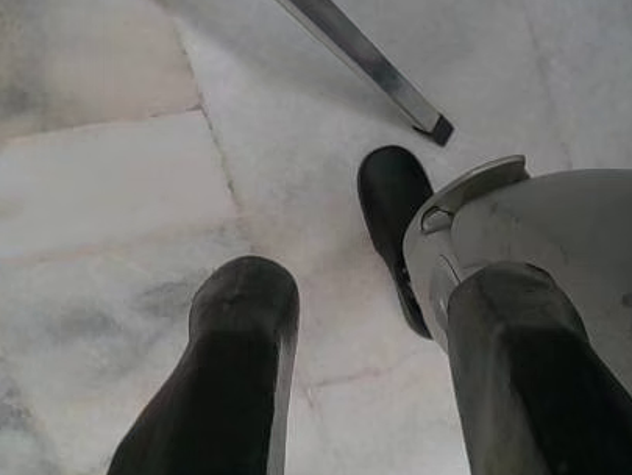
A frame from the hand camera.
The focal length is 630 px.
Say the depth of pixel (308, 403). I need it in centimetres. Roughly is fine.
About 60 cm.

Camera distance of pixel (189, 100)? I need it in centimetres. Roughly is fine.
It's roughly 56 cm from the lens.

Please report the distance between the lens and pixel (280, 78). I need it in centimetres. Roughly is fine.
I'd say 56 cm.

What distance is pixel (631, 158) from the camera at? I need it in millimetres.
Estimated at 570 mm.

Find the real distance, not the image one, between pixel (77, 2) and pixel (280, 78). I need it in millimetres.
They're about 187 mm apart.

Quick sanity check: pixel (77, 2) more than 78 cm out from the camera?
Nope

